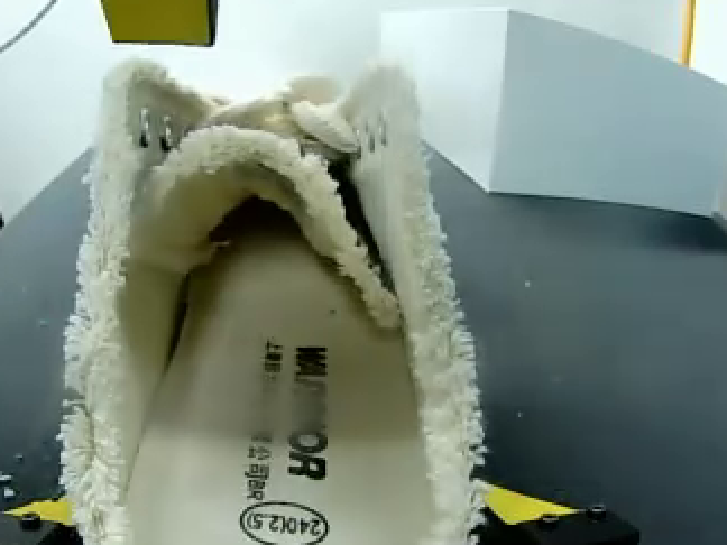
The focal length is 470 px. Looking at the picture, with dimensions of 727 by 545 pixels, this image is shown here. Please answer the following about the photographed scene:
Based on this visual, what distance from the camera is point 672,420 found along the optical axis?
152 mm

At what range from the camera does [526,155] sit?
0.343m

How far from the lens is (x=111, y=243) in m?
0.083

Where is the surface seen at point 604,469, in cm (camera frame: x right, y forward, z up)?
(8.2, 13.2, -6.1)

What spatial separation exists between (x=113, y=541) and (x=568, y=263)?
26.3 cm

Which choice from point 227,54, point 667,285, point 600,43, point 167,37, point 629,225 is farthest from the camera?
point 227,54

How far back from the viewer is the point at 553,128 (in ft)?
1.100

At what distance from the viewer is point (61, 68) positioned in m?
1.183

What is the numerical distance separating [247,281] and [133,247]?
5.1cm

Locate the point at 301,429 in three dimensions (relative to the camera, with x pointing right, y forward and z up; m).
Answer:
(-0.014, 0.103, -0.036)

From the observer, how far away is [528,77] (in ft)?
1.026

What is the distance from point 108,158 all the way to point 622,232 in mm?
340

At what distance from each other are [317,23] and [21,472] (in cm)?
144.7

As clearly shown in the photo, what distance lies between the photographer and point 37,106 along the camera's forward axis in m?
1.215

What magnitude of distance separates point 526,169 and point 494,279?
153mm

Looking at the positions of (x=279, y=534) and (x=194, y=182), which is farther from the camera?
(x=194, y=182)

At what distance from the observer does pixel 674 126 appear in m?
0.348

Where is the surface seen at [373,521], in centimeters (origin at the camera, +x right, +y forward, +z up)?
(0.3, 8.3, -4.8)

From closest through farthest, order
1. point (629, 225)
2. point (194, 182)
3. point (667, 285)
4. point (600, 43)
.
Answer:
point (194, 182) → point (667, 285) → point (600, 43) → point (629, 225)

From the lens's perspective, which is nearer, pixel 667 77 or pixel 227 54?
pixel 667 77

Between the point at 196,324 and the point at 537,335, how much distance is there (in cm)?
14.1

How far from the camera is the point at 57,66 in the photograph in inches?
46.27
